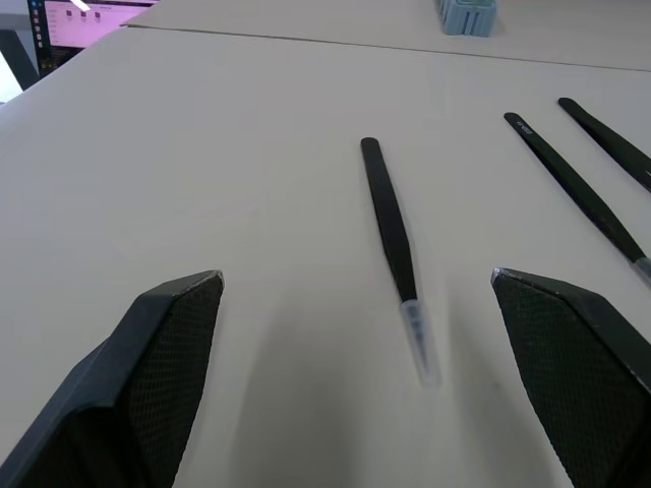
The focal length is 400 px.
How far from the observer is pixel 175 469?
73mm

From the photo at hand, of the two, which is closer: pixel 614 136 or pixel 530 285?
pixel 530 285

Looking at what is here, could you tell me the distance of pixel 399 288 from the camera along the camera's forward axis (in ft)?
0.413

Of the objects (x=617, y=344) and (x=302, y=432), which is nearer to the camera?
(x=617, y=344)

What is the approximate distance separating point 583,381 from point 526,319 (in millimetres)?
21

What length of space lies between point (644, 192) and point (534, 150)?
0.045 meters

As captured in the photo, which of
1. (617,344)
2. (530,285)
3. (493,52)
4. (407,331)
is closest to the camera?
(617,344)

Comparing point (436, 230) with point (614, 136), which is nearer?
point (436, 230)

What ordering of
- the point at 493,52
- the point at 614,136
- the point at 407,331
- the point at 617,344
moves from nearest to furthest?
the point at 617,344
the point at 407,331
the point at 614,136
the point at 493,52

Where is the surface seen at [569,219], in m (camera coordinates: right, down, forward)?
(0.092, -0.009, 0.149)

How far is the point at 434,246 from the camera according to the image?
138 millimetres

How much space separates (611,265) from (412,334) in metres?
0.077

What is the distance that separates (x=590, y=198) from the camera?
154 mm

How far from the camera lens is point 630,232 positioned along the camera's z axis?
5.65 inches

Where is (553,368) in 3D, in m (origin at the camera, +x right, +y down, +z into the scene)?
(0.044, 0.024, 0.075)

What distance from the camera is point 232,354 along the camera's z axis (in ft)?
0.361

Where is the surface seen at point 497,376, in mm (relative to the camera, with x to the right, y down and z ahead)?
(46, 35, 105)

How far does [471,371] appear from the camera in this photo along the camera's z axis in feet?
0.349

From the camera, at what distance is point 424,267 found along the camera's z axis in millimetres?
131

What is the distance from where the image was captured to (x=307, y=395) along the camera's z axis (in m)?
0.102

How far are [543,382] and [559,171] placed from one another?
0.118 meters

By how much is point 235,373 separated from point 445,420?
5.5cm

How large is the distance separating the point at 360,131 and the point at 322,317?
103 millimetres
